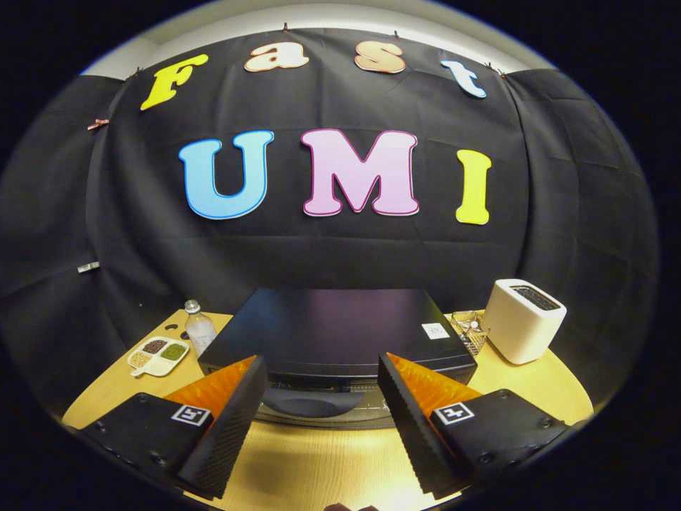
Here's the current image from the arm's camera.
Measured from the camera, the black toaster oven at column 323, row 330 is 0.291 m away.
The camera is separated from the spot at pixel column 218, row 407 by 0.069 m.
Measured in 3D, the distance from the black toaster oven at column 323, row 330 to the spot at pixel column 207, row 309 is 0.611 m.
A straight line from the spot at pixel column 481, row 244 to the spot at pixel column 489, row 248 would be 0.051 m long.
From the viewpoint of this photo, the spot at pixel column 207, row 309 is 0.700 m away.
Depth-wise, of the spot at pixel column 247, row 179 and the spot at pixel column 152, row 384, the nearer is the spot at pixel column 152, row 384.
